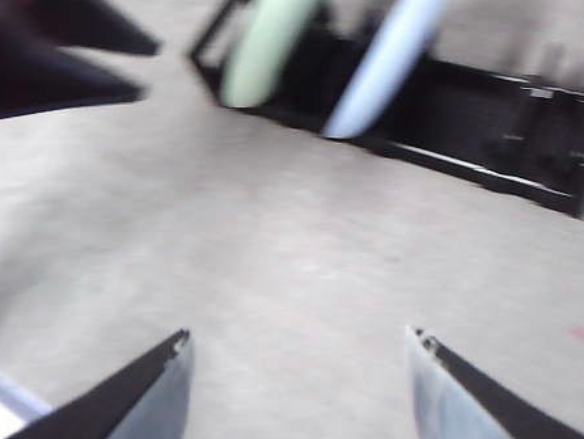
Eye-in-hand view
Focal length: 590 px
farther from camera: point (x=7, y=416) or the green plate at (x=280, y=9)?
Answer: Point (x=7, y=416) is more distant.
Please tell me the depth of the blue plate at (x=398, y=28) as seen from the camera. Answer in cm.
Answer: Looks like 42.2 cm.
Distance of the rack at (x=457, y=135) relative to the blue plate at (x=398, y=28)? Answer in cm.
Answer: approx 16.4 cm
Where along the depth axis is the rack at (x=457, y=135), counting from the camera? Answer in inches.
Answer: Its depth is about 21.7 in.
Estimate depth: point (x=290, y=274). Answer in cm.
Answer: Its depth is about 54.1 cm.
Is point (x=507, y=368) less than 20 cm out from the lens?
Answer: no
